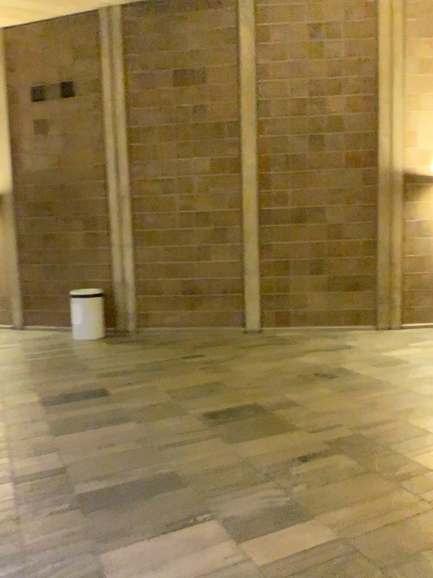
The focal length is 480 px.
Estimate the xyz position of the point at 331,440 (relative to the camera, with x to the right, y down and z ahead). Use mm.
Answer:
(800, 1087, 3322)

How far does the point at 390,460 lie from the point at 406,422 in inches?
25.9

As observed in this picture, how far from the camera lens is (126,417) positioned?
385 centimetres

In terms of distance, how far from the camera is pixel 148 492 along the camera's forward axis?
2.70 metres

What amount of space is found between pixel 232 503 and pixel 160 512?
1.25 ft

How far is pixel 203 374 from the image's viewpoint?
498cm

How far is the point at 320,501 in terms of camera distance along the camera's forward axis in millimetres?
2562

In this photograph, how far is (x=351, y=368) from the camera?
4945mm

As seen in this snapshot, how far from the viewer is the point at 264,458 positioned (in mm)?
3084

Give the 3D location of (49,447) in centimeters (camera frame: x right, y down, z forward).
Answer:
(-115, 113, 333)

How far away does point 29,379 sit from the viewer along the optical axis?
4875mm

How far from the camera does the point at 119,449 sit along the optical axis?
327 centimetres

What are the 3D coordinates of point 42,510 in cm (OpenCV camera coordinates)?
(-91, 120, 255)

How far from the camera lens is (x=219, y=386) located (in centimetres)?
461

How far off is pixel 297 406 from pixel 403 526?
167 centimetres
